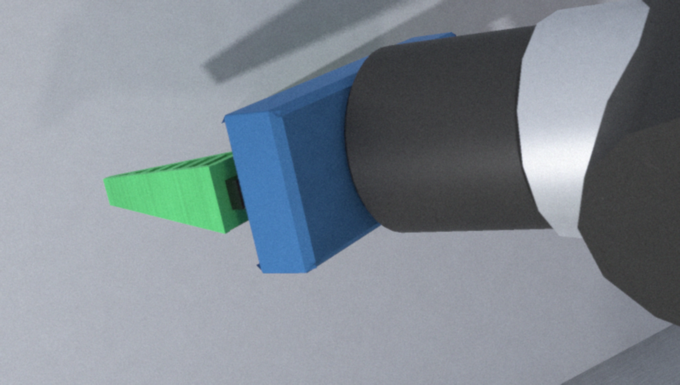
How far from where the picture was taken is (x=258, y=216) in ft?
1.29

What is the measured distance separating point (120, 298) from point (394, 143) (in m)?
0.24

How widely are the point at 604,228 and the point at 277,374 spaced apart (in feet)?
1.15

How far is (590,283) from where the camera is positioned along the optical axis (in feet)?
2.34

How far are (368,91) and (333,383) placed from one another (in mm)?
314

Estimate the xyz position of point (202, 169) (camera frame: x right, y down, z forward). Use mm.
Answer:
(-48, -8, 398)

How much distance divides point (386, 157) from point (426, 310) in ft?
0.95

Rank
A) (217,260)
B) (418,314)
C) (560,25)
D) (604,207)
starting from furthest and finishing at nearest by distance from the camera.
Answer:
1. (418,314)
2. (217,260)
3. (560,25)
4. (604,207)

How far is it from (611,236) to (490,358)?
1.283 feet

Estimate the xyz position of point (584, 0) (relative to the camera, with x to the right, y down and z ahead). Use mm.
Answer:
(124, -97, 578)

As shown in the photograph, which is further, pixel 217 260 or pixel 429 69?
pixel 217 260

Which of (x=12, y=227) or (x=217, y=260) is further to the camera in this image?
(x=217, y=260)

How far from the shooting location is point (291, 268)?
39.3 cm

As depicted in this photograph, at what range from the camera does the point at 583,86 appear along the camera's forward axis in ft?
1.15

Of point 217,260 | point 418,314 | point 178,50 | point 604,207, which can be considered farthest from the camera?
point 418,314

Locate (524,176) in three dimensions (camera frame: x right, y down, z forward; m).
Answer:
(0.059, -0.005, 0.369)

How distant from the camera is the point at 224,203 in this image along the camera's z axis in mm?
400

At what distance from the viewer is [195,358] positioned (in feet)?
2.05

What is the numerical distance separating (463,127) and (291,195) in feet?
0.20

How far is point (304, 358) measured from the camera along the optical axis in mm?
656

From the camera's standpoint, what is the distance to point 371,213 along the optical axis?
1.356ft

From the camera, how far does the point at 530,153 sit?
36.0 centimetres
